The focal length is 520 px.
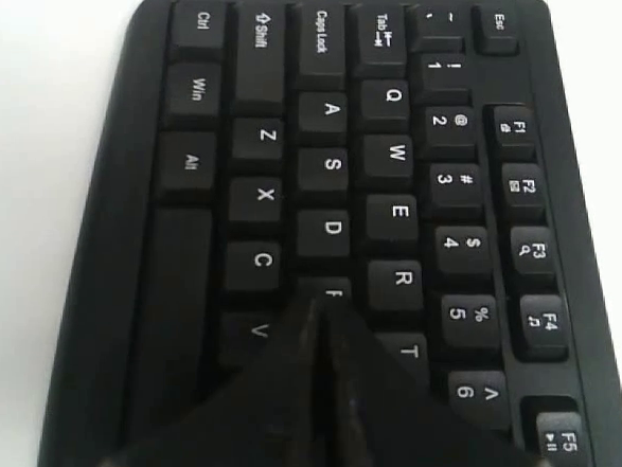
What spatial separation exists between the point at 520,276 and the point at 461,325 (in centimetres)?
2.1

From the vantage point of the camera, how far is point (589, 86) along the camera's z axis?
177 mm

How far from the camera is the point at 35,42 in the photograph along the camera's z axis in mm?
177

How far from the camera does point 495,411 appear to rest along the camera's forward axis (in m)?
0.129

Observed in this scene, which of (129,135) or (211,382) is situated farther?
(129,135)

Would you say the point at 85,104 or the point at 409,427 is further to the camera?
the point at 85,104

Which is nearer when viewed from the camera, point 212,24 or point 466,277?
point 466,277

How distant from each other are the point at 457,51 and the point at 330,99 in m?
0.045

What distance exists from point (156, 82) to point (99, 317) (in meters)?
0.072

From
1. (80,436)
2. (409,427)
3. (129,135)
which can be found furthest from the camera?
(129,135)

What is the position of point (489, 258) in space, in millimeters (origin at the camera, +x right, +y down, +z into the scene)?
(48, 7, 141)

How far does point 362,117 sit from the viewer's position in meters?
0.153

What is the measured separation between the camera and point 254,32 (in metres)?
0.161

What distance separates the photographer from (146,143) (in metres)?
0.153

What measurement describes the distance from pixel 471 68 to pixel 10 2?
6.26 inches

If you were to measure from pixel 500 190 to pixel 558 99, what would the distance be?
0.131 feet

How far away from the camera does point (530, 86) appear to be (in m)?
0.162

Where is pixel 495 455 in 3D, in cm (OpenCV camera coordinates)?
(1.9, 2.3, 5.6)

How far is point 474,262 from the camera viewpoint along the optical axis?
141 millimetres

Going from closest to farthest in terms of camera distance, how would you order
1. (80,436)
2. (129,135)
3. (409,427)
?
1. (409,427)
2. (80,436)
3. (129,135)

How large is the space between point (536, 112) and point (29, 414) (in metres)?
0.168

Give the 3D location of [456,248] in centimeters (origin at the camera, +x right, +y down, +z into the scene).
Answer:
(3.9, 0.4, 14.2)

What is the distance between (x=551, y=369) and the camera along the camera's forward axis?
0.135 metres
